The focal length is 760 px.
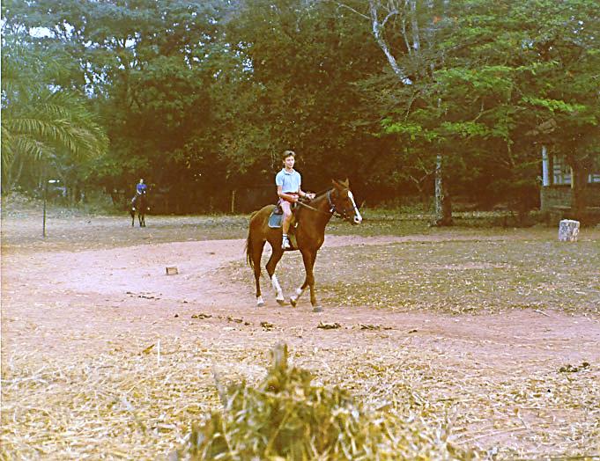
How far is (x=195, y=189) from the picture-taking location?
1077 cm

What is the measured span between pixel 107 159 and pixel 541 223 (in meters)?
13.8

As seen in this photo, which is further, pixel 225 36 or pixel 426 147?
pixel 426 147

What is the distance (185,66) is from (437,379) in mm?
6769

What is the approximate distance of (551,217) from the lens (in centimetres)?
2420

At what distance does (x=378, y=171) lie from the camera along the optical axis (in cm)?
1047

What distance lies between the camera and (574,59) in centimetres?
1789

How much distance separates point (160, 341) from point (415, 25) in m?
16.5

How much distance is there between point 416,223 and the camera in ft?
66.2

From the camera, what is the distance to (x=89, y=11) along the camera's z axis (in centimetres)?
1086

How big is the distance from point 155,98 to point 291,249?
173 inches

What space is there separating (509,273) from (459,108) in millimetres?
7469

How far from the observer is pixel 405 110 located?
19.1m

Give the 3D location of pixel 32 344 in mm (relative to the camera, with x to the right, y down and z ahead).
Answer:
(-1394, 594, 3939)

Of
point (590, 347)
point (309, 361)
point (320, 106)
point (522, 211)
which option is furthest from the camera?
point (522, 211)

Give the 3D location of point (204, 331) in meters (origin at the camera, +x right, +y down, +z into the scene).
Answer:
(-0.67, 0.71, 5.35)

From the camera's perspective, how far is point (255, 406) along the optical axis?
1.44 m

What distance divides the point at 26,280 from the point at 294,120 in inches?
167

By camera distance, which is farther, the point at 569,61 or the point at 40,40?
the point at 569,61

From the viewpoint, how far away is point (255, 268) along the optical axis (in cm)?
933

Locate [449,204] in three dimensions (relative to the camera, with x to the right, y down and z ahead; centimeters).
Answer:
(423, -73, 2136)

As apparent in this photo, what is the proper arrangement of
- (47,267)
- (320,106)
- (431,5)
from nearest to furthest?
(320,106)
(47,267)
(431,5)

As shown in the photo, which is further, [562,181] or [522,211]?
[562,181]
